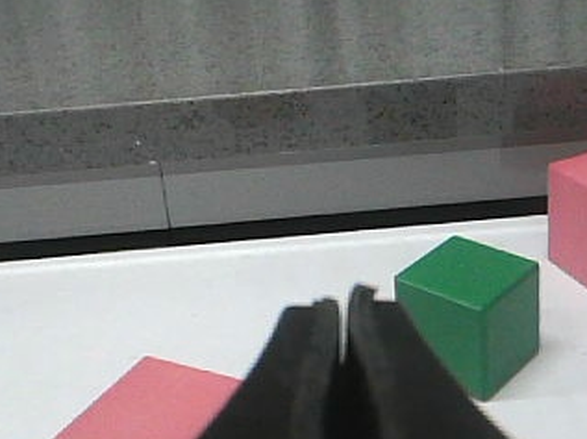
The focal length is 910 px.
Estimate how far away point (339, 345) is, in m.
0.100
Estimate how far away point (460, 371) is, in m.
0.404
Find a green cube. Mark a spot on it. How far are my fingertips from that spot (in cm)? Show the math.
Where the fingertips would meet: at (336, 414), depth ≈ 11.6 cm
Green cube: at (469, 295), depth ≈ 39.5 cm
Ahead = object depth - fingertip depth = 39.5 - 11.6 = 27.9 cm
Right of the fingertips ≈ 5.6 cm
Down from the fingertips ≈ 2.8 cm
Total distance = √(ahead² + right² + down²) = √(27.9² + 5.6² + 2.8²) = 28.6 cm
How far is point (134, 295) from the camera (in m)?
0.516
